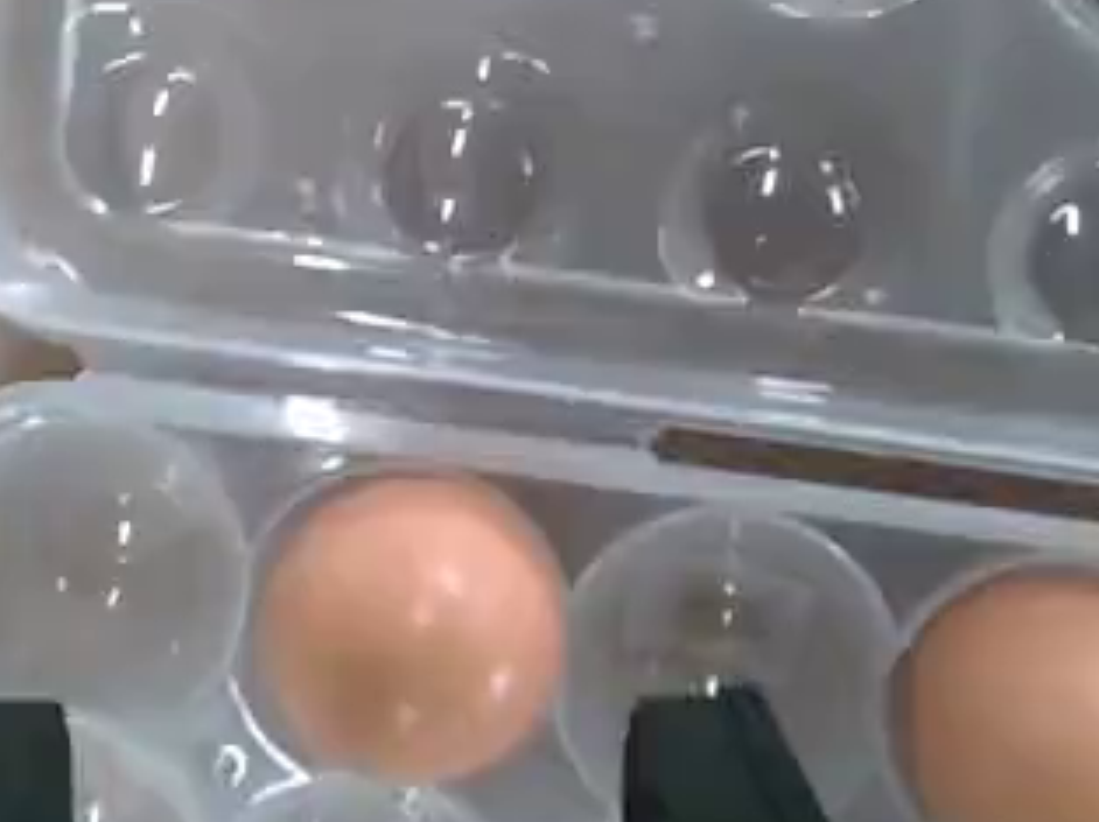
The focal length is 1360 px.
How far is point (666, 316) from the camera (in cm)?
19.6
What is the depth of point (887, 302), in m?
0.20
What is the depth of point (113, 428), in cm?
19.5
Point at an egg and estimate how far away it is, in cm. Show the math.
Location: (414, 596)
Opposite edges: (257, 627), (561, 627)
Apparent span = 561 - 257 = 304 px
True span: about 4.1 cm
Depth = focal length * true span / apparent span = 1360 * 4.1 / 304 = 18.3 cm
